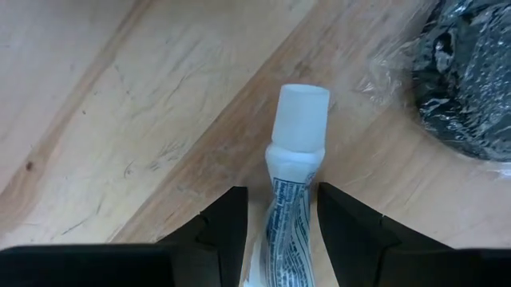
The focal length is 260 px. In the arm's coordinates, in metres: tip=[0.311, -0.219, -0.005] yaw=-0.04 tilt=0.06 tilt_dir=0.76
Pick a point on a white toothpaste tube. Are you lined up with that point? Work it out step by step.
White toothpaste tube: pixel (281, 264)
Where the gripper would land: (281, 190)
Gap right in the image ~ -0.002 m
Gap up in the image ~ -0.020 m
Image right, in the arm's axes = (cos(yaw), sin(yaw)) = (cos(-0.04), sin(-0.04)) = (0.999, -0.040)
Image up, in the arm's axes = (-sin(yaw), cos(yaw)) = (0.040, 0.999)
Move = gap right * image right + gap up * image up = -0.002 * (0.999, -0.040) + (-0.020) * (0.040, 0.999) = (-0.003, -0.020) m
Target = tip + move = (0.311, -0.219) + (-0.003, -0.020) = (0.308, -0.239) m
Distance to move = sqrt((-0.003)**2 + (-0.020)**2) = 0.02022 m
Lined up (within 0.02 m)? 0.02022 >= 0.02, so no
